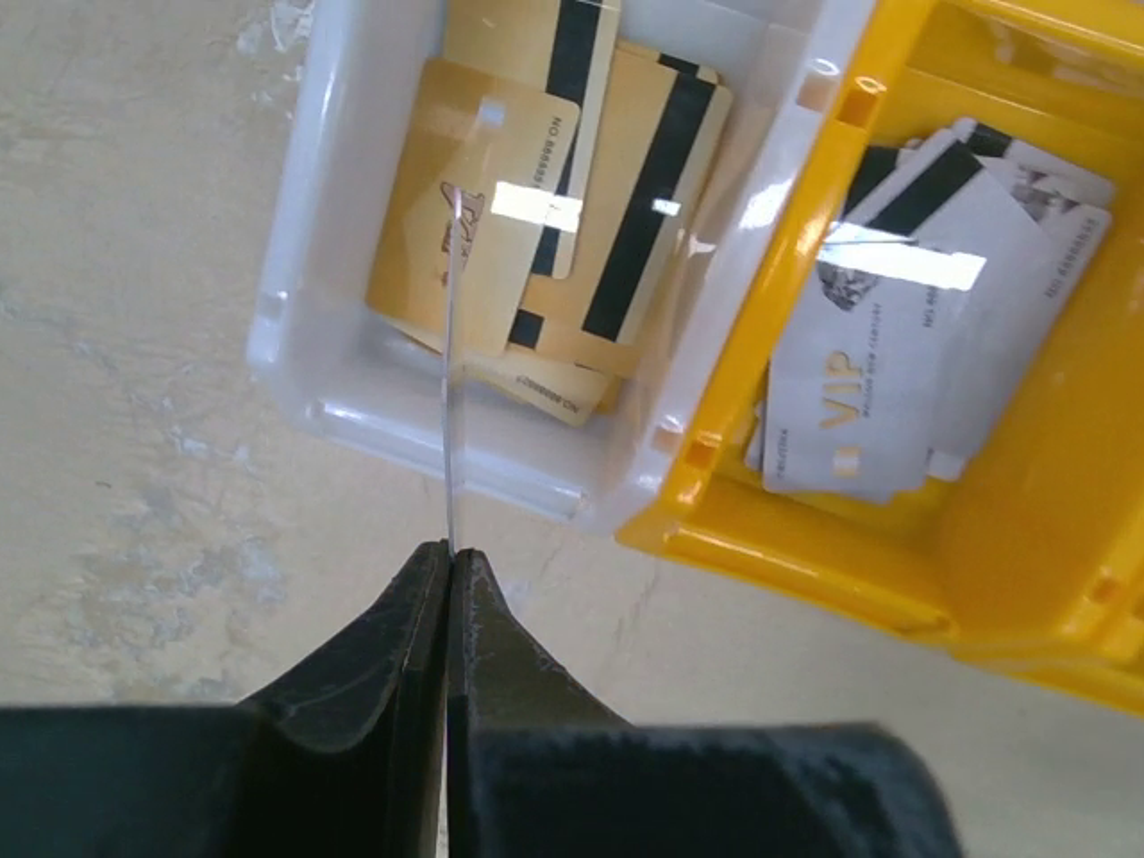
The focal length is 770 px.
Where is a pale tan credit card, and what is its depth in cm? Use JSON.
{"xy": [669, 108], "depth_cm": 24.0}
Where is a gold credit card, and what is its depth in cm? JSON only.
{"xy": [490, 129], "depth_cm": 24.9}
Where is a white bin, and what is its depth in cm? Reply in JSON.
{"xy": [347, 376], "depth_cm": 26.9}
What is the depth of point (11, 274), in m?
0.301
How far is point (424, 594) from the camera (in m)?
0.113
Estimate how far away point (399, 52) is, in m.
0.221
